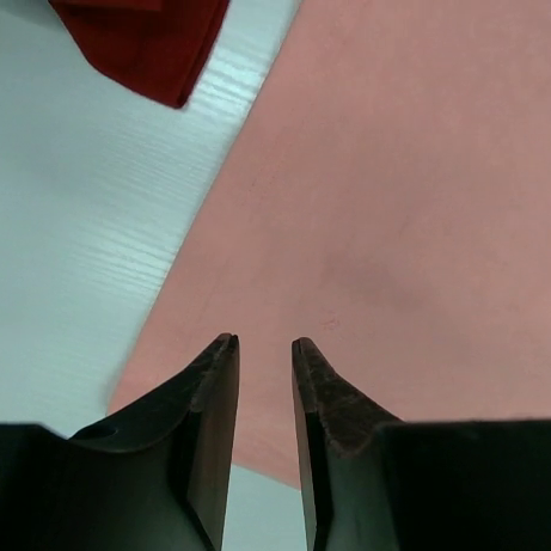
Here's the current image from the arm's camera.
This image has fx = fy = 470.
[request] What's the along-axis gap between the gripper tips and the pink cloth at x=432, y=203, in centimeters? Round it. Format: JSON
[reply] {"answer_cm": 9}
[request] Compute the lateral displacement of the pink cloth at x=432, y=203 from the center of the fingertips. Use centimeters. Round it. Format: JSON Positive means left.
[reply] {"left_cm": -8}
